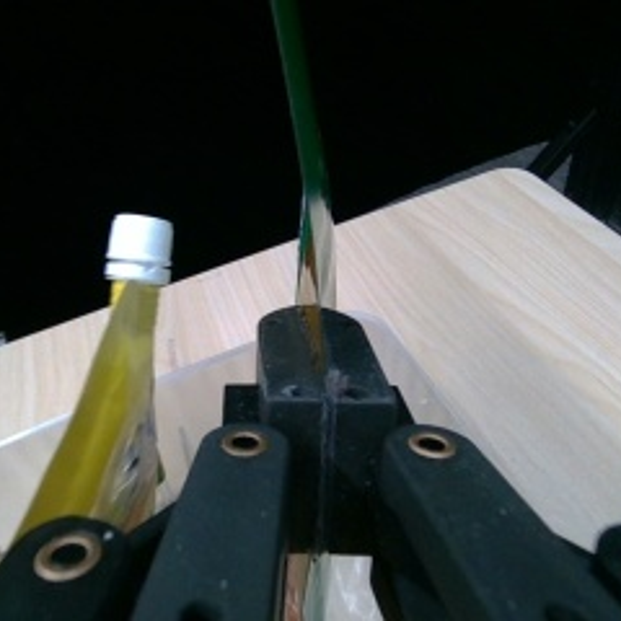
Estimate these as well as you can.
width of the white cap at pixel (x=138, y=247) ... 2cm
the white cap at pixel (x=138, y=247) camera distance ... 18cm
